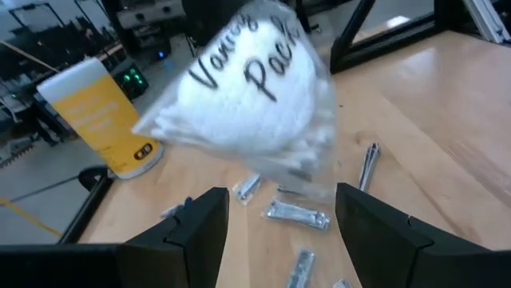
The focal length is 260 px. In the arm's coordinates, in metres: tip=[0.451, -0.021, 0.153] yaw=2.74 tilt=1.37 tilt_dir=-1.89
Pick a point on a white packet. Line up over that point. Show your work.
White packet: pixel (245, 106)
Spot straight below the gripper: (281, 191)
Offset right in the image ≈ -0.001 m
Offset up in the image ≈ 0.010 m
Image right, in the arm's axes = (cos(yaw), sin(yaw)) = (cos(2.74), sin(2.74)) = (-0.920, 0.391)
Image up, in the arm's axes = (-sin(yaw), cos(yaw)) = (-0.391, -0.920)
Move = offset right × image right + offset up × image up = -0.001 × (-0.920, 0.391) + 0.010 × (-0.391, -0.920) = (-0.003, -0.010) m
Target = tip + move = (0.451, -0.021) + (-0.003, -0.010) = (0.448, -0.031) m
Distance to move = √((-0.003)² + (-0.010)²) = 0.010 m
Lined up before moving (within 0.02 m)? 0.010 < 0.02, so yes
